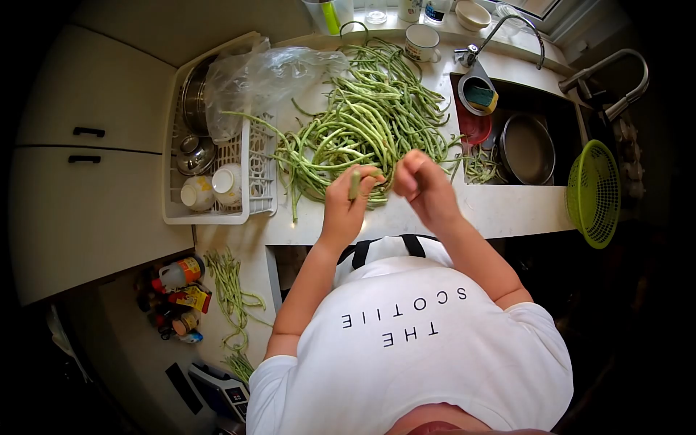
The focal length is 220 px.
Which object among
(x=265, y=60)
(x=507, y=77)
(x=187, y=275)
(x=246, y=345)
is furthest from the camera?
(x=246, y=345)

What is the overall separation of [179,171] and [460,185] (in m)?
0.80

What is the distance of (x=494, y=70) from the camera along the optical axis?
45.7 cm

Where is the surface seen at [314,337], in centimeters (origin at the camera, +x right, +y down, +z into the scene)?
(-4.2, 15.1, 23.8)

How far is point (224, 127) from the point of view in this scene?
0.42m

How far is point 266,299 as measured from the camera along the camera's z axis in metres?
0.63

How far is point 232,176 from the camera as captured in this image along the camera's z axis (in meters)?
0.47

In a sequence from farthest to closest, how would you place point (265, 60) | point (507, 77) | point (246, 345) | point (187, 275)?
point (246, 345) > point (187, 275) > point (507, 77) > point (265, 60)

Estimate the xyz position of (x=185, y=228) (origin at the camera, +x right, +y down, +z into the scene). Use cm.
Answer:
(-53.5, 4.9, 57.8)

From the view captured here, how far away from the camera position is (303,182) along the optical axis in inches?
22.44

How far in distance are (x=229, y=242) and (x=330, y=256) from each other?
473mm

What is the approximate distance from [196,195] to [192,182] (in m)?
0.04

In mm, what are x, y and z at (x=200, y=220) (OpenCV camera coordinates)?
(-396, 18, 496)

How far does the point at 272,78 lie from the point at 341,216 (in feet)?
1.05

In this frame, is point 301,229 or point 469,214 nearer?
point 469,214

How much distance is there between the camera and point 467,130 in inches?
27.70

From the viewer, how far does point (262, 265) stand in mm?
621

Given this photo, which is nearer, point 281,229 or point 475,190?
point 475,190

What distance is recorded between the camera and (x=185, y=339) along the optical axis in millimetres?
623

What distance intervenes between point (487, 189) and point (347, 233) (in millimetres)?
422

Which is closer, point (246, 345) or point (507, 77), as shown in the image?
point (507, 77)

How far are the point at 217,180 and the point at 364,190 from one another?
379mm

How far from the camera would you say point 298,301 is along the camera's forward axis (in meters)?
0.34
